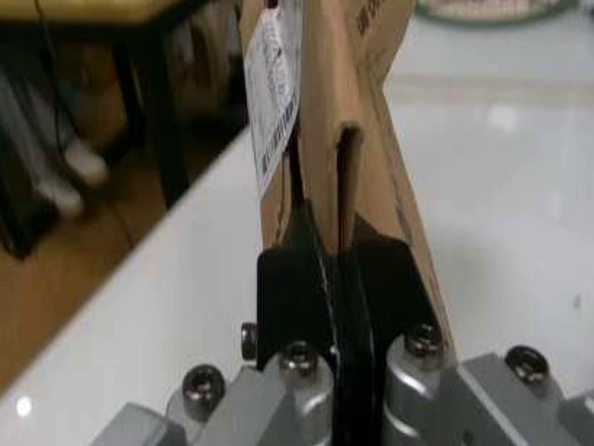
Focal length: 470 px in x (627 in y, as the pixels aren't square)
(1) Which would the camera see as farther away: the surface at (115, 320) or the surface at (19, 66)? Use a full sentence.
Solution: Checking the surface at (115, 320) against the surface at (19, 66), the farther from the camera turns out to be the surface at (19, 66).
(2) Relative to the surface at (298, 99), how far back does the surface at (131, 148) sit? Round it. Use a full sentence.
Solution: The additional distance from the camera to the surface at (131, 148), beyond the surface at (298, 99), is 2.1m.
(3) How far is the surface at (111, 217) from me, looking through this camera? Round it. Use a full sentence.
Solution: The distance between the camera and the surface at (111, 217) comes out to 1.9m.
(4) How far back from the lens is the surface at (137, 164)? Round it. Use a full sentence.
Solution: From the viewpoint of this photo, the surface at (137, 164) is 2.1m away.
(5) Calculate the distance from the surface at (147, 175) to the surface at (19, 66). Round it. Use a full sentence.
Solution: The estimated distance from the surface at (19, 66) to the surface at (147, 175) is 0.6m.
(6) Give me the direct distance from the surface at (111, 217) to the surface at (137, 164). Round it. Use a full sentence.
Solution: The estimated distance from the surface at (137, 164) to the surface at (111, 217) is 0.3m.
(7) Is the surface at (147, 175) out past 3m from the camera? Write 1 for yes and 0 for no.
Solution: 0
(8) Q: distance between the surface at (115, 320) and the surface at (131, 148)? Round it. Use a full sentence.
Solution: The distance from the surface at (115, 320) to the surface at (131, 148) is 2.1m.
